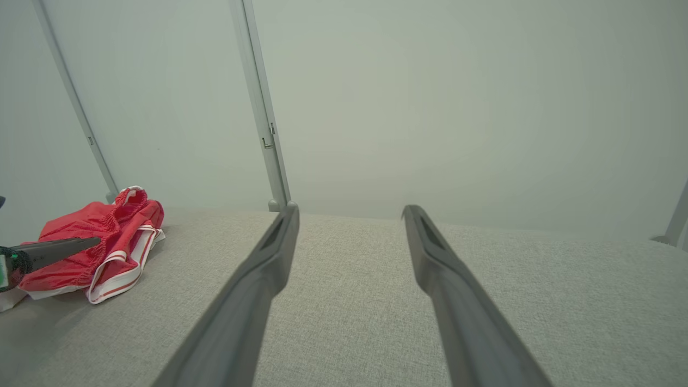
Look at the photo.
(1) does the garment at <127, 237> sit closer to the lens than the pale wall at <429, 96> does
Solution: yes
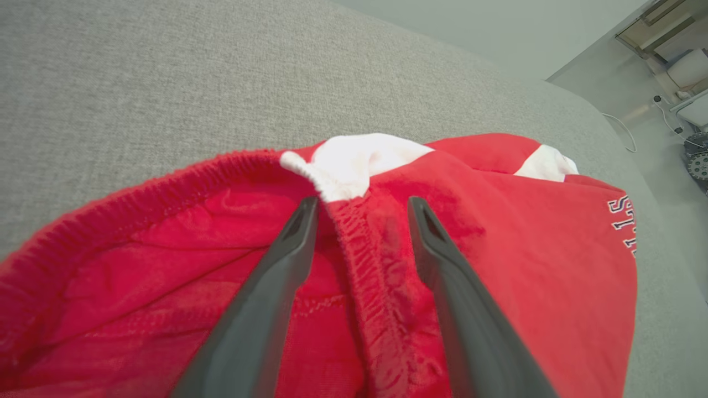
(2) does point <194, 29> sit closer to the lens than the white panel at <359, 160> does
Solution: no
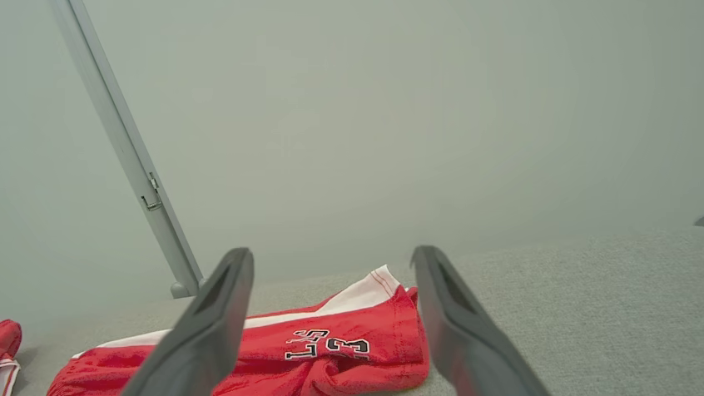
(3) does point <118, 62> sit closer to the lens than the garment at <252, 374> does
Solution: no
